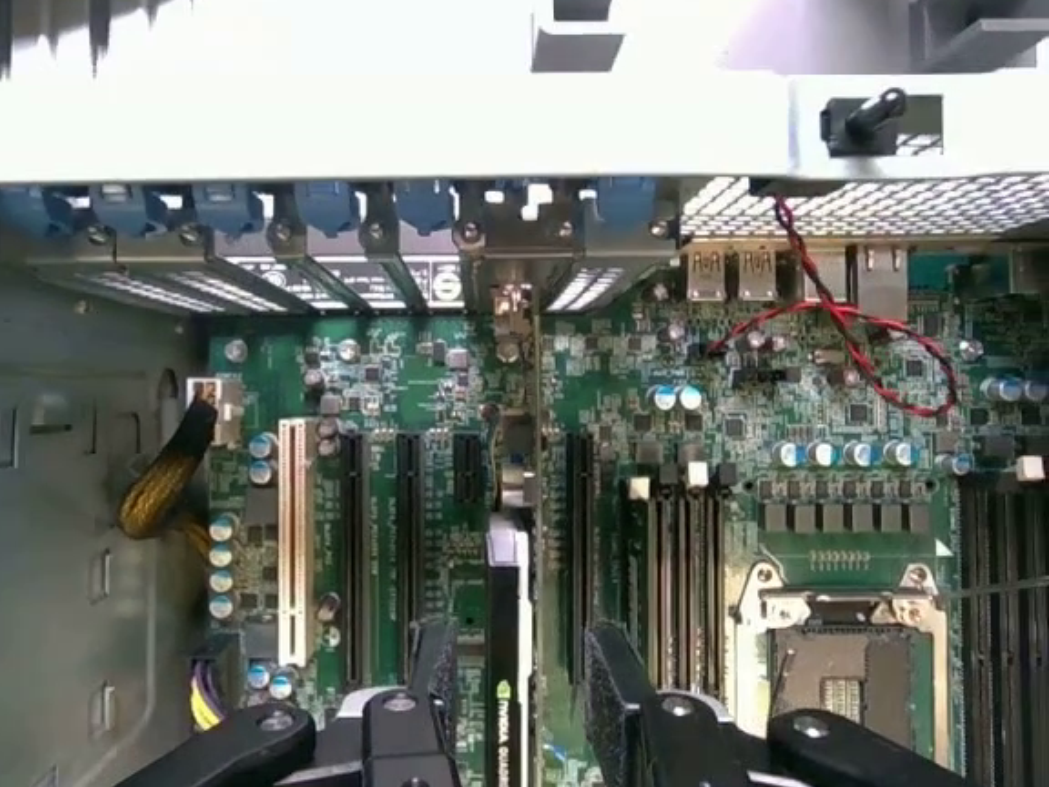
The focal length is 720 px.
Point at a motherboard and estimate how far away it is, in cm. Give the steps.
Pixel: (734, 503)
Edge pixels: (211, 561), (1034, 509)
Span in pixels = √((1034 − 211)² + (561 − 509)²) = 825 px
Physical span ≈ 29.7 cm
Depth = focal length × physical span ÷ span in pixels = 720 × 29.7 ÷ 825 = 25.9 cm
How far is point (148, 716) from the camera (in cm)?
23.1
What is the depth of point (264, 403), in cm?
26.6
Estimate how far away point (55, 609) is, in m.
0.182
